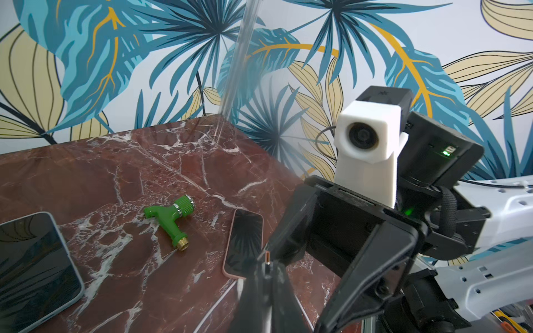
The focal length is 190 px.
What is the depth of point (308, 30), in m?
0.582
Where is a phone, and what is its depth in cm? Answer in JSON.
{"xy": [245, 242], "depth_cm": 40.4}
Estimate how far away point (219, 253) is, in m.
0.369
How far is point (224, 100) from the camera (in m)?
0.799
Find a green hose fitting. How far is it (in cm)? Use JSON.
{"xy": [182, 207], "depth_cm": 37.1}
